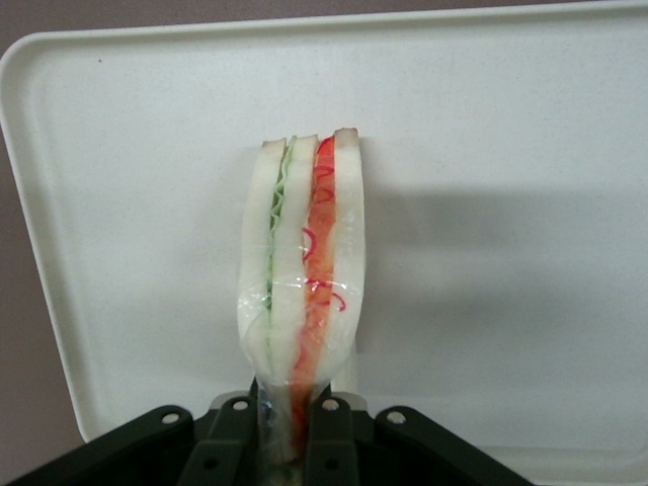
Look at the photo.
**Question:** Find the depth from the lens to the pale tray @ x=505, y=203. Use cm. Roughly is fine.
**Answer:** The pale tray @ x=505, y=203 appears at a camera distance of 20 cm.

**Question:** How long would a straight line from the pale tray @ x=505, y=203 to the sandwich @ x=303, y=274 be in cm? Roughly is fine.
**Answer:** The pale tray @ x=505, y=203 and the sandwich @ x=303, y=274 sit about 12 cm from each other.

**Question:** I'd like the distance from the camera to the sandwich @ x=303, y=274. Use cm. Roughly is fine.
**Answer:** The camera is separated from the sandwich @ x=303, y=274 by 14 cm.

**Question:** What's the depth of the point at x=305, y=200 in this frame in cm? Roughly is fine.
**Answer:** In this image, the depth of the point at x=305, y=200 is roughly 16 cm.

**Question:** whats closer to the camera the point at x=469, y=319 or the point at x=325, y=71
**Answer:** Between the point at x=469, y=319 and the point at x=325, y=71, the one more in the foreground is the point at x=325, y=71.

